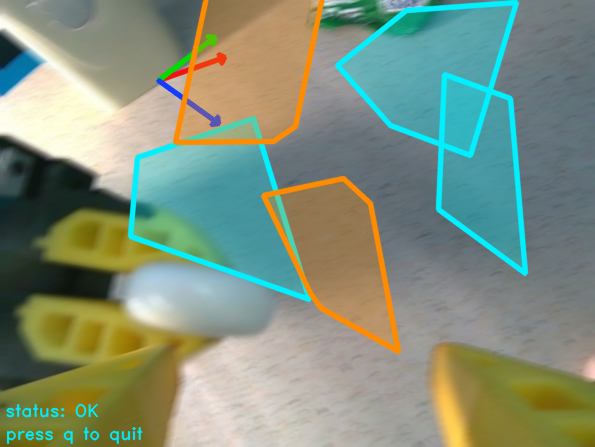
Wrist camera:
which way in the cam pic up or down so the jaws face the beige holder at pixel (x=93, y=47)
up
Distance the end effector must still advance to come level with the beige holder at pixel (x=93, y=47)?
roughly 12.9 inches
